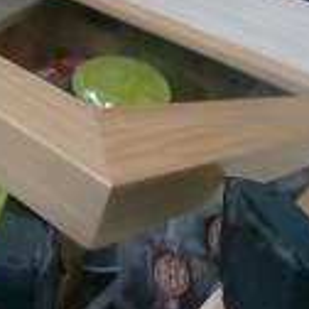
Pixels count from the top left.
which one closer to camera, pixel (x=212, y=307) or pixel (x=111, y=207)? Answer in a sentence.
Pixel (x=111, y=207) sits closer.
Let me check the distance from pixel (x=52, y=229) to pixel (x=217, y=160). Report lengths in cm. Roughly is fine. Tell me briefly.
approx 3 cm
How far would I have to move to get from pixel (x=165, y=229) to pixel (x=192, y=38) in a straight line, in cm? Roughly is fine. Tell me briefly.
Estimated: 13 cm.
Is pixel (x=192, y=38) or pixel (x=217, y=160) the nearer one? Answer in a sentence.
The closer one is pixel (x=217, y=160).
